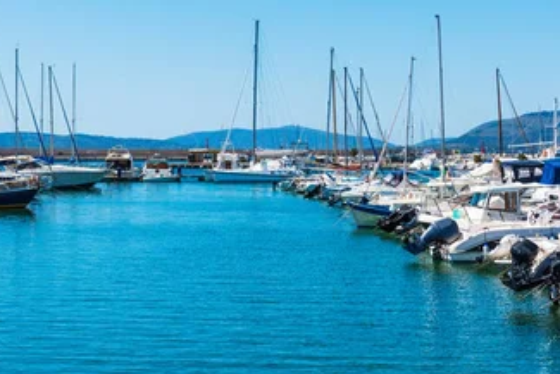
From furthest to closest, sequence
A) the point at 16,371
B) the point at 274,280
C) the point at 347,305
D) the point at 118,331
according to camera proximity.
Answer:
the point at 274,280
the point at 347,305
the point at 118,331
the point at 16,371

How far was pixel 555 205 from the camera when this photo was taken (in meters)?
46.9

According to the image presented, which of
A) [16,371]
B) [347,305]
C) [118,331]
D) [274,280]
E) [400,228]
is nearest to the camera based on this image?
[16,371]

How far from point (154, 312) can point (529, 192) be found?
3116 centimetres

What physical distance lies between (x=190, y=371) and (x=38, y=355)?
374 cm

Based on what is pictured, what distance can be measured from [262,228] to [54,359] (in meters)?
40.3

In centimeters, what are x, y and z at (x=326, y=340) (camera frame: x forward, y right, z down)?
(2577, 112, 371)

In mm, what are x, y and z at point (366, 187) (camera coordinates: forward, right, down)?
(76351, 6157, -5)

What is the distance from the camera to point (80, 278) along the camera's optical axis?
122 feet

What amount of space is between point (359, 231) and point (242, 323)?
3198 cm

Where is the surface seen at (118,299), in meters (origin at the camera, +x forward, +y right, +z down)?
(32.06, -4.94, 3.42)

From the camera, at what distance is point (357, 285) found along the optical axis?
36532 mm

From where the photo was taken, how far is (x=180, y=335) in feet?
85.3

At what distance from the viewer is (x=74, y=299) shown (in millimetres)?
31979

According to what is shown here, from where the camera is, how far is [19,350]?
2380 centimetres

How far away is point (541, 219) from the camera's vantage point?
41.6 m

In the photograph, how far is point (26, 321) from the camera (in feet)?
91.1

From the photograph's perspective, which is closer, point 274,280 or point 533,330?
point 533,330

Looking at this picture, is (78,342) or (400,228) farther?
(400,228)

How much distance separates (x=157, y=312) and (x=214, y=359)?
21.5ft

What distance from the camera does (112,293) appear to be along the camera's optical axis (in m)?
33.2

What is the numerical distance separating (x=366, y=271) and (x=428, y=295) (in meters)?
6.98

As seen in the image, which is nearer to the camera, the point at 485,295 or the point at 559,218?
the point at 485,295
